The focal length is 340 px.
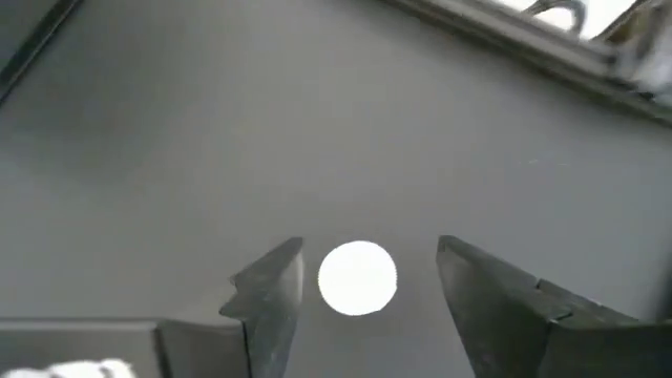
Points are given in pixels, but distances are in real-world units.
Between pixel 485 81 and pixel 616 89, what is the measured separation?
7.2 centimetres

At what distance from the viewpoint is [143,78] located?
21.2cm

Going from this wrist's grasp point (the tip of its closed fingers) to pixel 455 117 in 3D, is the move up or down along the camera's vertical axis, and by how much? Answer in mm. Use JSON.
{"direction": "up", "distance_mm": 61}

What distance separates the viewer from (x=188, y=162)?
198 mm

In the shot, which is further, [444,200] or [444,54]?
[444,54]

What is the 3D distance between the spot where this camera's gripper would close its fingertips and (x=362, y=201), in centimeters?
8.0

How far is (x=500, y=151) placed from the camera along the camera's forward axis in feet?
0.624

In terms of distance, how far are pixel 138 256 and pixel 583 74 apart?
275 mm

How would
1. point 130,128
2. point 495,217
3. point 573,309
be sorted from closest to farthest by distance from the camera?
1. point 573,309
2. point 495,217
3. point 130,128

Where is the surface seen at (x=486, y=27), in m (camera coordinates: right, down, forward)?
(0.090, -0.098, 0.202)

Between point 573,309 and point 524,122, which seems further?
point 524,122

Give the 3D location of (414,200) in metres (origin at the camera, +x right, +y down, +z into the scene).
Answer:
(0.042, 0.005, 0.186)

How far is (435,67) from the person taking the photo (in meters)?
0.205

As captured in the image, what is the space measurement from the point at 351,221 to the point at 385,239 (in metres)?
0.021

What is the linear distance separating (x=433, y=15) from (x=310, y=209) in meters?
0.144

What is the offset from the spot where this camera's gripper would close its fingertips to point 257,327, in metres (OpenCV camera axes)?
(-0.025, 0.007, -0.046)

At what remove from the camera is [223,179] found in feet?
0.639

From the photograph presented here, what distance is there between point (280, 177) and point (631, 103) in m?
0.203

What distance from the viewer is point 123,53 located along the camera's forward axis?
0.216 m

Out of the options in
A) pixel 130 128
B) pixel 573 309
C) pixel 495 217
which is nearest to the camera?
pixel 573 309

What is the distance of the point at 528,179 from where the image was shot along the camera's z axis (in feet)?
0.608

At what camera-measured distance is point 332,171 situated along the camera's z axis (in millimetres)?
193

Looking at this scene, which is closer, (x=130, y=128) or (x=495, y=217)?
(x=495, y=217)

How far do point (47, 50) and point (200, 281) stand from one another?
0.605ft

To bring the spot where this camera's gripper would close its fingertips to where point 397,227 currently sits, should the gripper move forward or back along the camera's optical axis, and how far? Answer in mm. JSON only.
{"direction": "forward", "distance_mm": 74}

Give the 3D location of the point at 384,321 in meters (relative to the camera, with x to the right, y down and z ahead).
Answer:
(0.024, 0.067, 0.173)

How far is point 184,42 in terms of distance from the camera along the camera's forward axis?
217 millimetres
